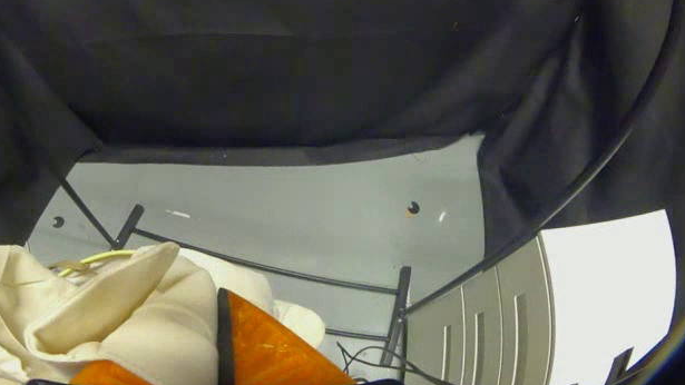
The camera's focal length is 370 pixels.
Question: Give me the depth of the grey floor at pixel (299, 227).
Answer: 113.4 cm.

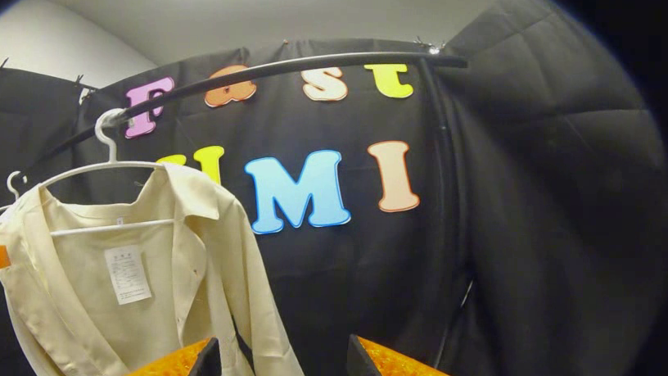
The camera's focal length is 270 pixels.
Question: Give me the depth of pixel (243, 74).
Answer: 26.5 cm.

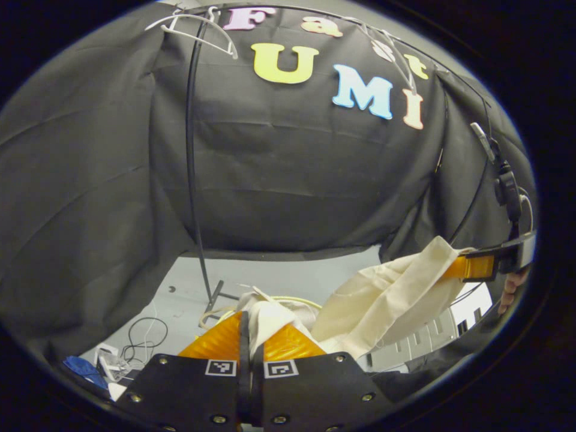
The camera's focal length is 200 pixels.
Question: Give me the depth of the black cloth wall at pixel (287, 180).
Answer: 90.3 cm.

